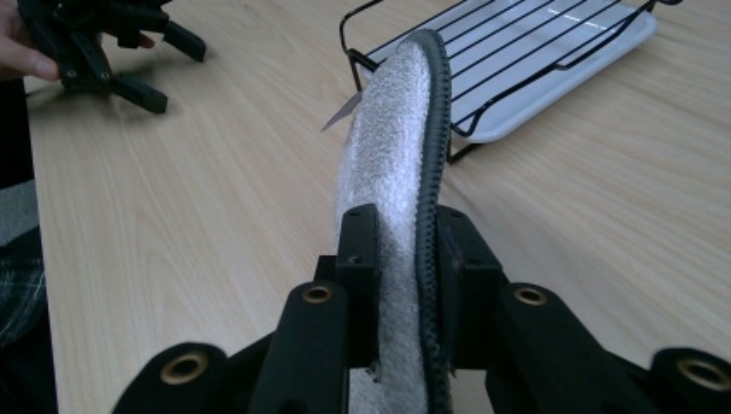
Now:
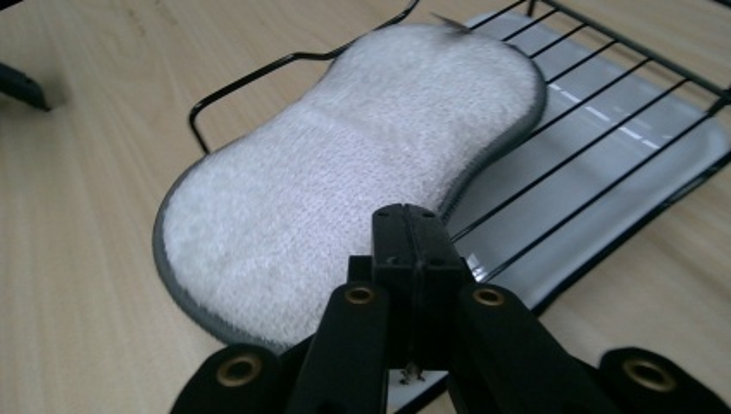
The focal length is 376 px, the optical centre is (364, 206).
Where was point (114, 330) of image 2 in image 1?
[288, 156]
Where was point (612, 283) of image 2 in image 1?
[594, 100]
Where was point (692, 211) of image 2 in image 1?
[639, 64]
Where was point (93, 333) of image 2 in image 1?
[275, 159]
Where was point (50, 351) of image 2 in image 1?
[249, 170]
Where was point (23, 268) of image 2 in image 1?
[216, 137]
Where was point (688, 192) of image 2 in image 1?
[636, 56]
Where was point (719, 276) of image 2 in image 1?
[655, 90]
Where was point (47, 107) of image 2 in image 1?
[202, 59]
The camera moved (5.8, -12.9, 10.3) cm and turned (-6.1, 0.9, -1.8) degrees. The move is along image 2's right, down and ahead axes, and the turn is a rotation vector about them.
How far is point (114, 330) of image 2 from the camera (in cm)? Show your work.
Match in image 1: (288, 156)
Lens distortion: small
With the camera's turn undone = (288, 156) rotated by (6.1, -0.9, 1.8) degrees = (282, 112)
Disparity in y = 112 - 330 = -218 px
Pixels from centre = 112 - 206 = -94 px
Depth = (focal length * move down - pixels from centre * move ahead) / disparity = (376 * (-12.9) - (-94) * 10.3) / (-218) = (-4850.4 - (-968.2)) / (-218) = -3882.2 / (-218) = 17.8 cm
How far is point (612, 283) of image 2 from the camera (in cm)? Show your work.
Match in image 1: (594, 100)
Lens distortion: small
With the camera's turn undone = (594, 100) rotated by (6.1, -0.9, 1.8) degrees = (598, 64)
Disparity in y = 64 - 283 = -219 px
Pixels from centre = 64 - 206 = -142 px
Depth = (focal length * move down - pixels from centre * move ahead) / disparity = (376 * (-12.9) - (-142) * 10.3) / (-219) = (-4850.4 - (-1462.6)) / (-219) = -3387.8 / (-219) = 15.5 cm
